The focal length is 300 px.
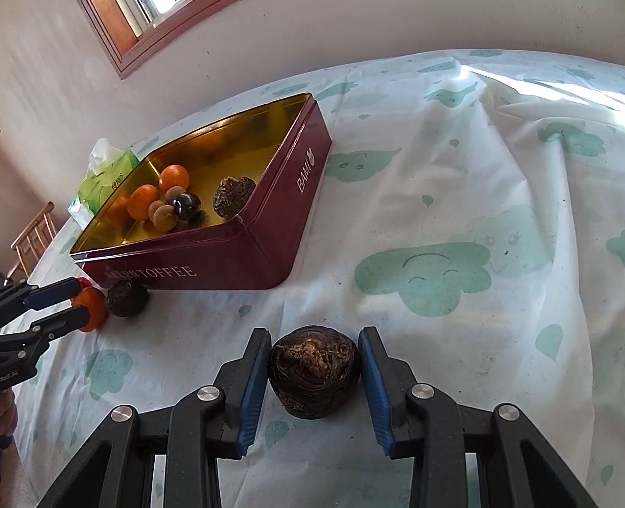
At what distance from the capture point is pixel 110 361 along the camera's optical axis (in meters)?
0.177

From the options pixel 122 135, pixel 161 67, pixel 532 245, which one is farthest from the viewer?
pixel 122 135

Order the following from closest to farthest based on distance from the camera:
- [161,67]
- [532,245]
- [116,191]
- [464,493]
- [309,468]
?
[464,493]
[309,468]
[532,245]
[116,191]
[161,67]

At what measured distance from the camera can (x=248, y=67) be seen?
2.043ft

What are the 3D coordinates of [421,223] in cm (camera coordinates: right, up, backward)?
(6.2, 1.8, -16.1)

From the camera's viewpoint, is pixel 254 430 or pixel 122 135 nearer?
pixel 254 430

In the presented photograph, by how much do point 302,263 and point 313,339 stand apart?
7.4 cm

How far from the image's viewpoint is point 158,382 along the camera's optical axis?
0.150m

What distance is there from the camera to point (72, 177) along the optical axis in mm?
1294

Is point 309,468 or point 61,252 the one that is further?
point 61,252

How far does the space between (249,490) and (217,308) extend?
109mm

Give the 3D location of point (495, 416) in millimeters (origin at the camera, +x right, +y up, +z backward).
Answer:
(49, -43, -59)

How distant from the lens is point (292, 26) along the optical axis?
513 mm

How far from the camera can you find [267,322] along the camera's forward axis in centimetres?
15.3

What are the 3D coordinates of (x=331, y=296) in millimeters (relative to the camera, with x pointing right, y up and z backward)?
(9, -21, -149)

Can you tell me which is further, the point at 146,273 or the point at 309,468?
the point at 146,273

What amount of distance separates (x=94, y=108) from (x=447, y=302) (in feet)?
4.344

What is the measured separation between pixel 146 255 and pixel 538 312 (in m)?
0.219

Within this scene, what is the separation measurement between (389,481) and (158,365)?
0.147 m

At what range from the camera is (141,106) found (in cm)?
79.9

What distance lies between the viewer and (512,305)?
0.354 feet

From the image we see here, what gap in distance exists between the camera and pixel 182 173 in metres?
0.293

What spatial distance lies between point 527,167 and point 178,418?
0.220m
